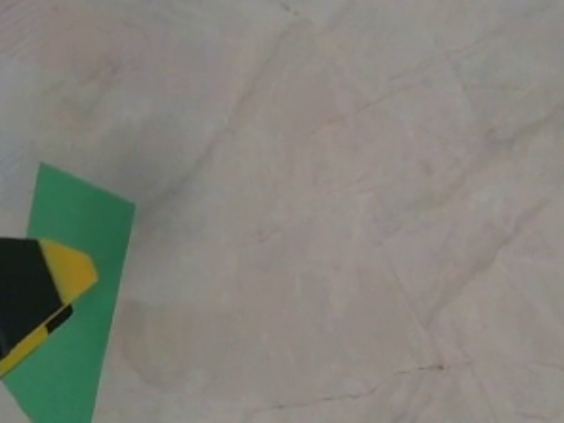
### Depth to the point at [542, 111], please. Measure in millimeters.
I'd say 248 millimeters.

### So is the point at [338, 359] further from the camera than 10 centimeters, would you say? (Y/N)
Y.

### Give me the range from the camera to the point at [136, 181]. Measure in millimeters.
Close to 485 millimeters.

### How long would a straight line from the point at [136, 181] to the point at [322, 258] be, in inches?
About 7.8 inches, straight-line.

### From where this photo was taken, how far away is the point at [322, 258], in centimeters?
I'd estimate 32.6 centimeters.

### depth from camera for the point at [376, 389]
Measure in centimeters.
Depth: 28.8 centimeters.

